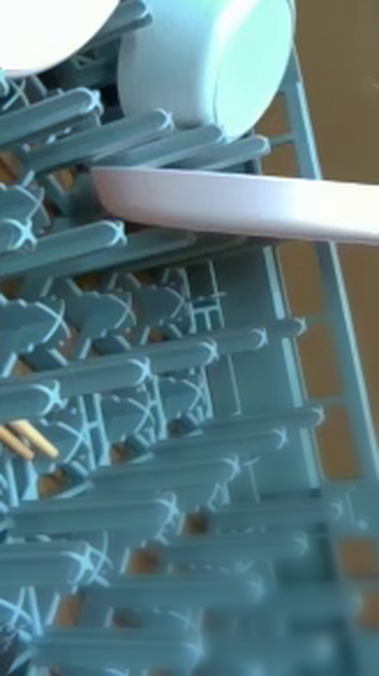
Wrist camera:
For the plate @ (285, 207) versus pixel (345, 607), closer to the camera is the plate @ (285, 207).
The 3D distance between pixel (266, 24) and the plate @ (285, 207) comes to 15.1 centimetres.
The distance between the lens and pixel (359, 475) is 49.6 centimetres.
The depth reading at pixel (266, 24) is 38.2 centimetres.
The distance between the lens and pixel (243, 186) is 28.7 centimetres.
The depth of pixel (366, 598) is 48.2 centimetres.
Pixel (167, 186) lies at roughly 29.6 centimetres from the camera.
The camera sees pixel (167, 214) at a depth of 29.9 centimetres.
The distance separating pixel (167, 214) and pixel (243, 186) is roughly 3.3 centimetres.
